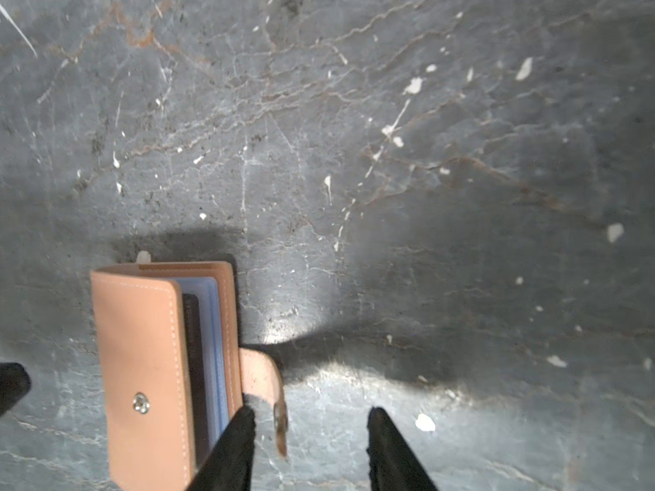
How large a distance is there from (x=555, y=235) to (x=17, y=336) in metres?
0.309

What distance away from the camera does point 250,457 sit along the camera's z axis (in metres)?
0.089

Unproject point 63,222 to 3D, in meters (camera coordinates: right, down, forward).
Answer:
(-0.158, -0.013, 0.169)

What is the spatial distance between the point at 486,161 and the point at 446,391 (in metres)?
0.088

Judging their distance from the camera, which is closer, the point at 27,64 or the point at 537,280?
the point at 537,280

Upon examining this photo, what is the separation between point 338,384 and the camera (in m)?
0.136

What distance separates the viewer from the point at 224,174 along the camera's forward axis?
5.55 inches

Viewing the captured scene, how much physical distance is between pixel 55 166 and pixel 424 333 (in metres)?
0.220

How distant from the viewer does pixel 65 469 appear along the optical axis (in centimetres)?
18.8

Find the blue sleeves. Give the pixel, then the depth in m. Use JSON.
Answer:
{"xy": [212, 344], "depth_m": 0.129}

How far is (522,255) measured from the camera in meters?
0.115

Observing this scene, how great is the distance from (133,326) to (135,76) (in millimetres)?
118

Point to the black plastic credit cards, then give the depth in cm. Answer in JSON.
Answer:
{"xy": [195, 375], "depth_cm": 12.1}

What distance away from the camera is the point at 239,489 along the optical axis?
75 mm

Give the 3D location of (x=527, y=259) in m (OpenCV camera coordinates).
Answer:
(0.075, 0.005, 0.115)

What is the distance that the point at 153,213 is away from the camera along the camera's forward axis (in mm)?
153

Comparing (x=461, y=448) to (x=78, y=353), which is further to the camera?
(x=78, y=353)

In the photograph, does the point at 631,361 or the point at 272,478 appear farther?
the point at 272,478

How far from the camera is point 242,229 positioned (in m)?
0.141
